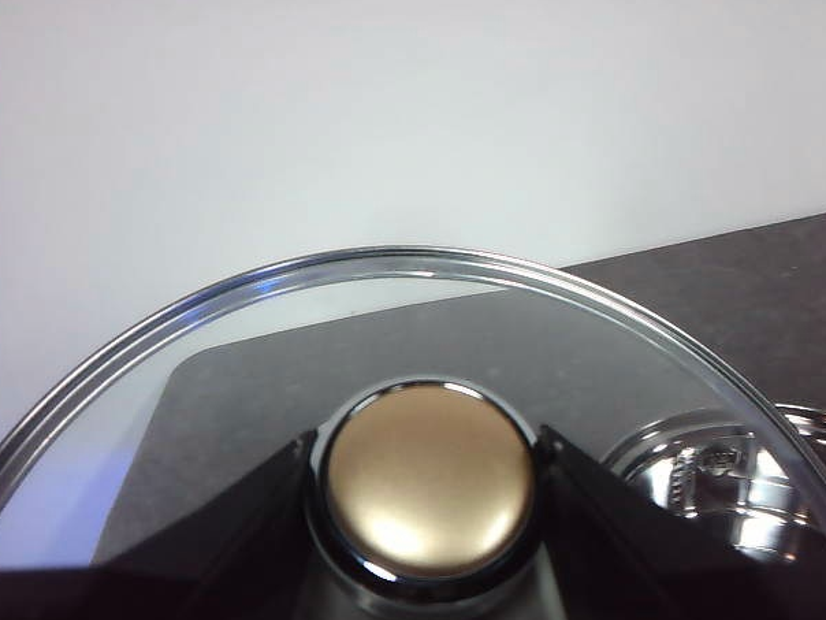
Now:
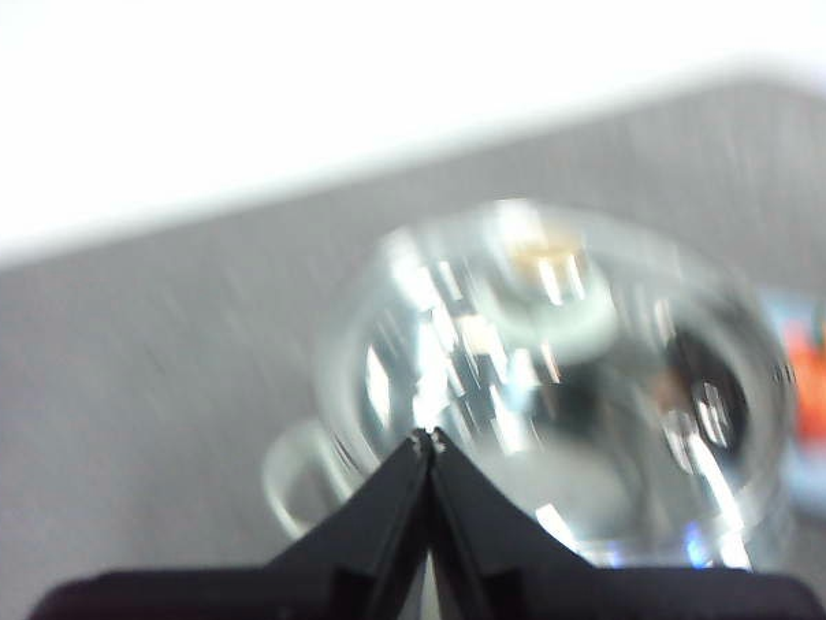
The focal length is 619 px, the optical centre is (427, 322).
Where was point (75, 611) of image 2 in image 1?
on the gripper
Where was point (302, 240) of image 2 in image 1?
[571, 346]
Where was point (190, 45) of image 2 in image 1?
[494, 173]
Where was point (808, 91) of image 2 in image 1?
out of view
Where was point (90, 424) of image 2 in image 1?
hidden
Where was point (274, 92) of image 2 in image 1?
[558, 206]
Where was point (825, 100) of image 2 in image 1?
out of view
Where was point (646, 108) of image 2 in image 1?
out of view
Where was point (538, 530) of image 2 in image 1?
on the gripper
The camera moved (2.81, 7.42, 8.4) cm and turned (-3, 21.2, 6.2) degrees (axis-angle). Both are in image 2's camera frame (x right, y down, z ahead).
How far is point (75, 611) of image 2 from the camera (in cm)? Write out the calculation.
In image 1: it moves with the camera, so can't triangulate
Estimated depth ~ 5.3 cm
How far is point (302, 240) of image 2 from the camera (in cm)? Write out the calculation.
In image 1: (571, 346)
Lens distortion: small
With the camera's turn undone = (571, 346) rotated by (3, -21.2, -6.2) degrees = (339, 310)
Parallax in y = 310 - 240 = 70 px
Pixels from centre = 310 - 322 = -12 px
Depth = (focal length * move down - pixels from centre * move ahead) / parallax = (619 * 7.42 - (-12) * 8.4) / 70 = (4592.98 - (-100.8)) / 70 = 4693.78 / 70 = 67.1 cm
